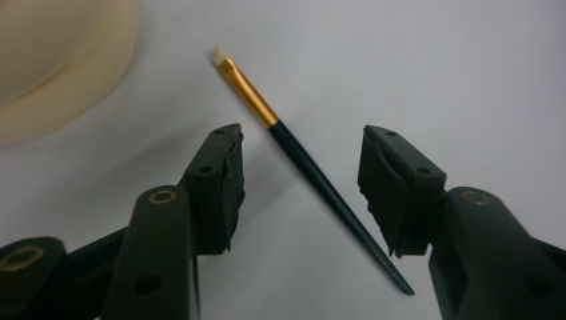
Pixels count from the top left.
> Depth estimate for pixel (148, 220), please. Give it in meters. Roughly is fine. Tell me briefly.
Measured from the camera, pixel (148, 220) is 0.07 m away.
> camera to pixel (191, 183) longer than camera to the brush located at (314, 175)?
No.
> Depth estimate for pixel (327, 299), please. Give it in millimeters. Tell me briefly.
Along the camera's viewing axis, pixel (327, 299) is 136 mm out.
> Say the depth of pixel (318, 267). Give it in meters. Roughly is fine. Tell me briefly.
From the viewpoint of this photo, pixel (318, 267) is 0.14 m away.
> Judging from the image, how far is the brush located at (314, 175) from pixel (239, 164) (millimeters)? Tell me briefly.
The distance separating the brush located at (314, 175) and pixel (239, 164) is roughly 44 mm.
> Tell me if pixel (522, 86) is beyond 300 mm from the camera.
No.
